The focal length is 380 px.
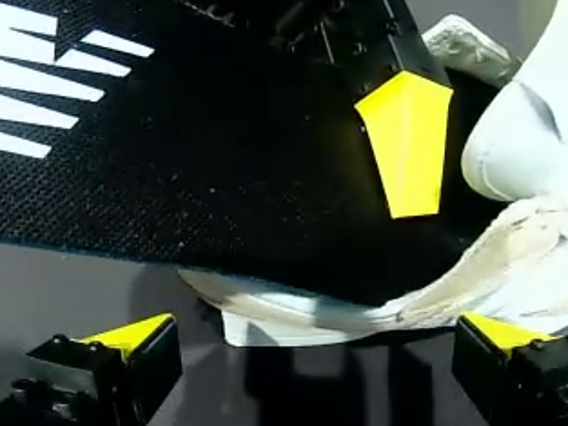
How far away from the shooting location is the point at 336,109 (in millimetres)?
99

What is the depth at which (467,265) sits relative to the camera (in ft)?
0.34

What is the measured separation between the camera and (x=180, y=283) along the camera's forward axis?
0.21 metres

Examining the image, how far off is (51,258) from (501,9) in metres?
0.41

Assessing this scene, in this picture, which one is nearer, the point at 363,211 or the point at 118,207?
the point at 118,207

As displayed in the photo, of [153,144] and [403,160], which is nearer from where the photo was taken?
[153,144]

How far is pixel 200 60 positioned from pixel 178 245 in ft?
0.13

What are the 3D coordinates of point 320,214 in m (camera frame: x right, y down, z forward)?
(0.008, 0.000, 0.088)

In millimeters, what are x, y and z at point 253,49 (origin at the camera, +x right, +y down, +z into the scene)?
(-8, -39, 86)

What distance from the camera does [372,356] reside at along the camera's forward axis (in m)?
0.18

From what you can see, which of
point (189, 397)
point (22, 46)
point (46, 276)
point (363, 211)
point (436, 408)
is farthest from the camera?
point (46, 276)

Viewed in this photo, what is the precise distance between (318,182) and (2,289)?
10.61 inches

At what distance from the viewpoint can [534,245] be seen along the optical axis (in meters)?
0.10

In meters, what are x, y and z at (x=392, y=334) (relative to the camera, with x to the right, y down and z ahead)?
(0.055, 0.064, 0.187)

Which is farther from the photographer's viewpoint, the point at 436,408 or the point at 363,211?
the point at 436,408

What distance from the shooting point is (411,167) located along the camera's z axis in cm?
9.9

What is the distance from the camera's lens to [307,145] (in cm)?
9.0

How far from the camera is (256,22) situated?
5.79 inches

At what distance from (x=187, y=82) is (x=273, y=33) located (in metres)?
0.08

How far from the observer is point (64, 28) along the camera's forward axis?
0.186 ft

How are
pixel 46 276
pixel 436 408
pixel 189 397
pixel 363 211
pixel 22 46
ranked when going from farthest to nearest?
1. pixel 46 276
2. pixel 189 397
3. pixel 436 408
4. pixel 363 211
5. pixel 22 46

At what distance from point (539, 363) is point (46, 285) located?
270mm

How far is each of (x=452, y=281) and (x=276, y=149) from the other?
68mm
